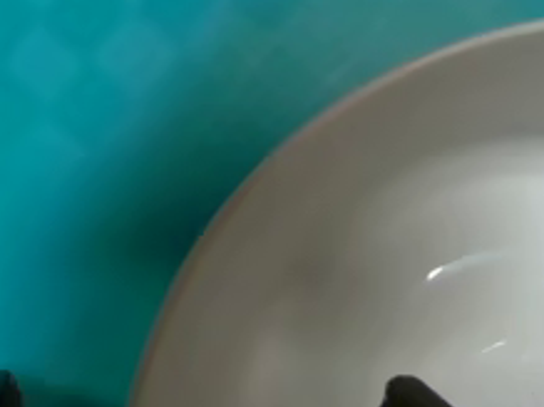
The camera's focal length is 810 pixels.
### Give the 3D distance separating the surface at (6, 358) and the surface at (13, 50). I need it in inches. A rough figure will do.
2 in

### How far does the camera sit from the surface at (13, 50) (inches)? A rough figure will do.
6 in

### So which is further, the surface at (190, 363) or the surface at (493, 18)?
the surface at (493, 18)

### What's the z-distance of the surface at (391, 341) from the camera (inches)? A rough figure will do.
6 in

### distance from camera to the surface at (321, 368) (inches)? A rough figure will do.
6 in

